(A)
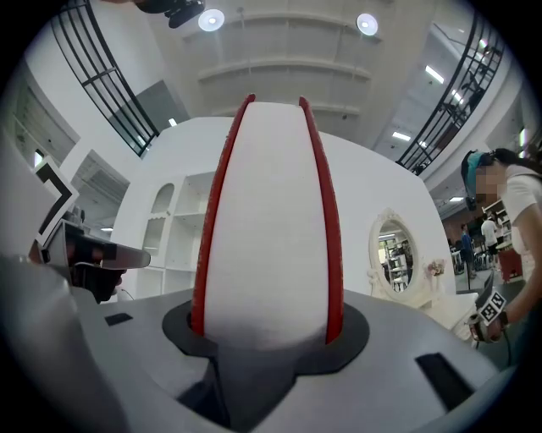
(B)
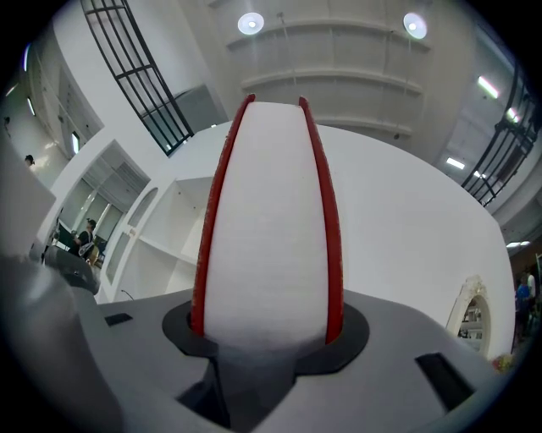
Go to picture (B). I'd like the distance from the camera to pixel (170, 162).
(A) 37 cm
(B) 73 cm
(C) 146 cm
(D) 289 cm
C
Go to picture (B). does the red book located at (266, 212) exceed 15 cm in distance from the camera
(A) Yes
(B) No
B
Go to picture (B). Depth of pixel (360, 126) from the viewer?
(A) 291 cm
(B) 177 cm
A
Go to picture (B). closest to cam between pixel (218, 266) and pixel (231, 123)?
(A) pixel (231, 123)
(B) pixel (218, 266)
B
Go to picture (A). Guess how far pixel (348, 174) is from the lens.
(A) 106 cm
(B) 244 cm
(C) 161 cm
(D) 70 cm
A
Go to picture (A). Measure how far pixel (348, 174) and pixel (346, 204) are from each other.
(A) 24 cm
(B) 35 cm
B
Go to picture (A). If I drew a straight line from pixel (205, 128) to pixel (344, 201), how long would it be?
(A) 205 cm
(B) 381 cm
A
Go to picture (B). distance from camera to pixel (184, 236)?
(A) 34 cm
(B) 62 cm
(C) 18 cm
B
